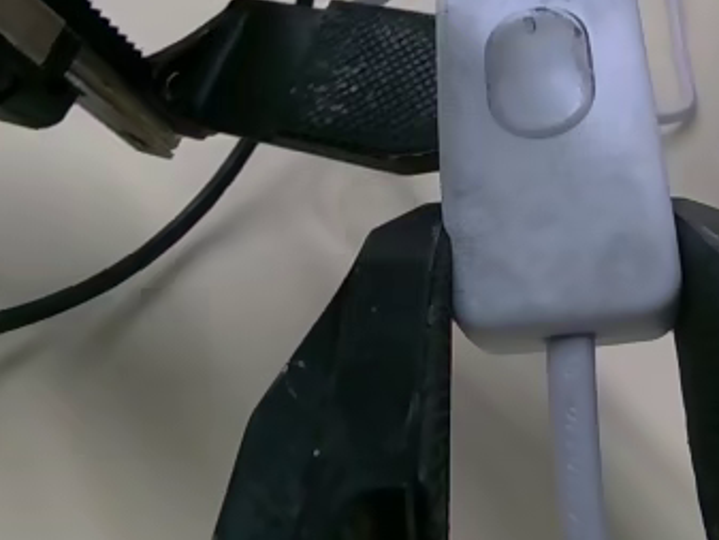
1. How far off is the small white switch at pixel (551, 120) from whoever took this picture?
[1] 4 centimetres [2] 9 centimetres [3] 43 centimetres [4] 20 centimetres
2
